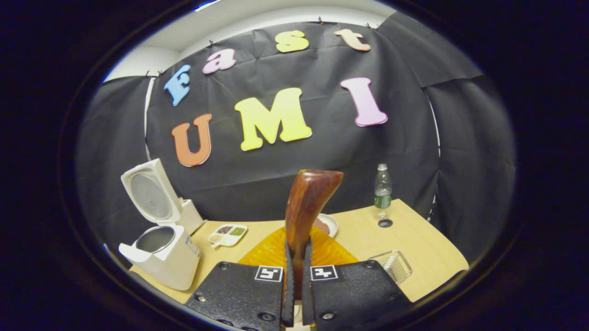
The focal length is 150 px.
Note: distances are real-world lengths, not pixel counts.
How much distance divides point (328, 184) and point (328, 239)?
62 mm

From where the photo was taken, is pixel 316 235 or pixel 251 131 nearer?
pixel 316 235

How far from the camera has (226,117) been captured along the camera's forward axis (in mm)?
683

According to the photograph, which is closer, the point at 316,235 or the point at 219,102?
the point at 316,235

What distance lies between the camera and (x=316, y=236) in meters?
0.115

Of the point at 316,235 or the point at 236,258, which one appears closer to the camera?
the point at 316,235

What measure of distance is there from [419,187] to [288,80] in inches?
38.92

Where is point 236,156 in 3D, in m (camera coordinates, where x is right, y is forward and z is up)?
(-0.299, 0.710, 0.069)

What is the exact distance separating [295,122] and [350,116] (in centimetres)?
26.8

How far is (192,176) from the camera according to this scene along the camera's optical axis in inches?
26.75

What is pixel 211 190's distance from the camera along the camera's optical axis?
0.704 meters

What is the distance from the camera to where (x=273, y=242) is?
4.17 inches

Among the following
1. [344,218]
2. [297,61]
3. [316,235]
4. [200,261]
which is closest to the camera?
[316,235]

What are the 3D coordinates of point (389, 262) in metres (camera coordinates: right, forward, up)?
(0.249, 0.249, -0.281)

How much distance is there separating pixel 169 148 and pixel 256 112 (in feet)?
1.935

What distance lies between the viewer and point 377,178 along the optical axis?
18.08 inches

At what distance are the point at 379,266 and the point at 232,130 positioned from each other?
31.23 inches

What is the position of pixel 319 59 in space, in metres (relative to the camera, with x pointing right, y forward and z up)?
(0.136, 0.599, 0.690)

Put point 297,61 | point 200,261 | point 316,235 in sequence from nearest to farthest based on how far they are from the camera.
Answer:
point 316,235 → point 200,261 → point 297,61

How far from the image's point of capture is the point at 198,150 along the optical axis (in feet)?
2.237

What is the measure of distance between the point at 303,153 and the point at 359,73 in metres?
0.589

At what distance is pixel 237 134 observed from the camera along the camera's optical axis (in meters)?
0.698

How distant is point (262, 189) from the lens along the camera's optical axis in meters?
0.719
